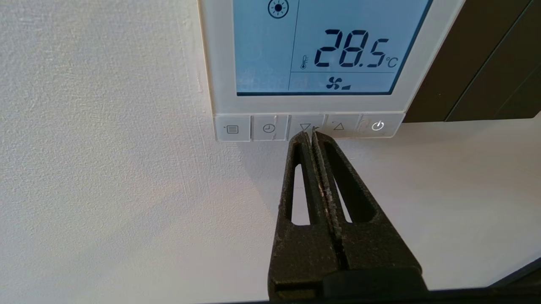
**Question:** What's the camera-distance offset of the surface at (429, 228) beyond the down-triangle button at pixel (304, 126), in inches? Answer in JSON.
**Answer:** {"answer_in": 5.0}

**Question:** What's the camera-distance offset of the surface at (219, 279) beyond the lit screen at pixel (321, 46), in inches? Answer in JSON.
**Answer:** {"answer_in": 6.8}

**Question:** Less than 5 inches between the lens and the surface at (476, 163)? Answer in JSON.
**Answer:** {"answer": false}

**Question:** What's the distance from my viewpoint to the surface at (269, 91), in inches? Answer in JSON.
**Answer:** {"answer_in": 4.0}

**Question:** Tell me how far into the scene the surface at (45, 218) sits, measured from the camera. In inches, please. Answer in JSON.
**Answer:** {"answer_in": 6.6}

**Question:** The surface at (321, 25) vs the surface at (139, 202), which is nearer the lens? Answer in JSON.
**Answer:** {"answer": "surface at (321, 25)"}

